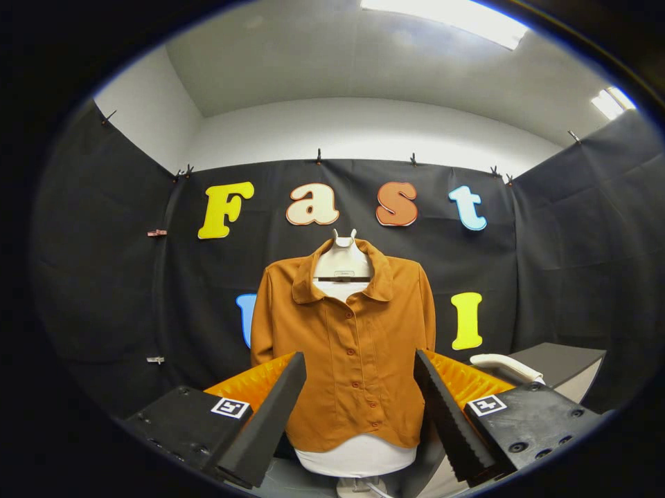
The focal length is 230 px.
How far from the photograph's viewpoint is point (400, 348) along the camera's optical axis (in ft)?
1.453

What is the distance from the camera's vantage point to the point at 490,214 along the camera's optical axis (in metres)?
0.991

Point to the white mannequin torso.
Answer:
(356, 456)

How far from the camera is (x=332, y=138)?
154.8 centimetres

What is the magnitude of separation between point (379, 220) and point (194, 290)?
3.092 feet

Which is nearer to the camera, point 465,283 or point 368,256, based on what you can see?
point 368,256

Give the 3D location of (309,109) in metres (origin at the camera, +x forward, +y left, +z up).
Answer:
(1.704, 0.259, 1.470)

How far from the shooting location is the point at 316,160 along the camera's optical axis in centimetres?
109.1

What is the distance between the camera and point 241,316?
2.883 ft

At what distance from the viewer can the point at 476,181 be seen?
106.3cm

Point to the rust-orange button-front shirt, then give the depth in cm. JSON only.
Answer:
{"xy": [346, 346], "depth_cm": 44.6}

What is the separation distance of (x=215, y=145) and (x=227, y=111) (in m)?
0.694

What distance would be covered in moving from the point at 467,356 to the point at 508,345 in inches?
10.64

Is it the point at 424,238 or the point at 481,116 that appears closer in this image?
the point at 424,238

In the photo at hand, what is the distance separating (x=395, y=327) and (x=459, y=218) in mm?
814

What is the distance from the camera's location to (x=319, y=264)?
0.537 m

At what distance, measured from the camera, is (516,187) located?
39.93 inches

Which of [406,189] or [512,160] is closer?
[406,189]

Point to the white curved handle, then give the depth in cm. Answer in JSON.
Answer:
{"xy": [508, 364], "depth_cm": 36.0}

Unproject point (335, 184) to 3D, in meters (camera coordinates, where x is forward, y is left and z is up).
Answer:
(1.050, -0.009, 0.356)
